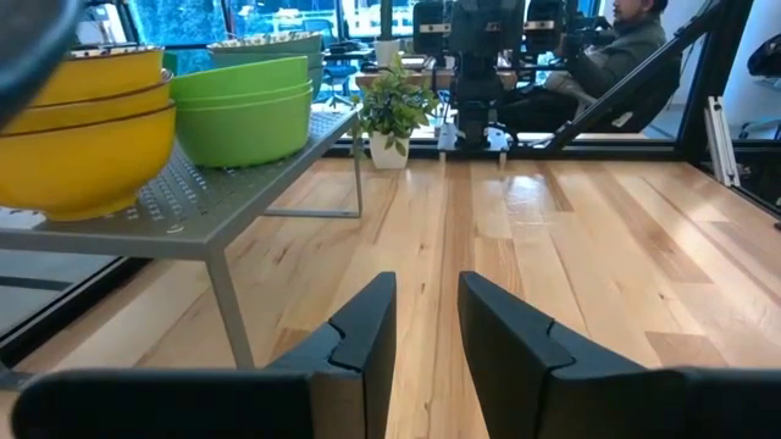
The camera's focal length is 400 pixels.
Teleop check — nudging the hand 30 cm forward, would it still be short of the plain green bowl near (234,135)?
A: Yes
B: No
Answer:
B
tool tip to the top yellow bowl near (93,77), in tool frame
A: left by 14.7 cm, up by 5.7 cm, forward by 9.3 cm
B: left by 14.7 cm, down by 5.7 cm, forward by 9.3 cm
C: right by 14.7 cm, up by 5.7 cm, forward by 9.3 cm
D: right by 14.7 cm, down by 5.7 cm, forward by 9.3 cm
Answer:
A
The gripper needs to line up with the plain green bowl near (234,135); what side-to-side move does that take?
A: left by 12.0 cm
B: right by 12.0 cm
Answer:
A
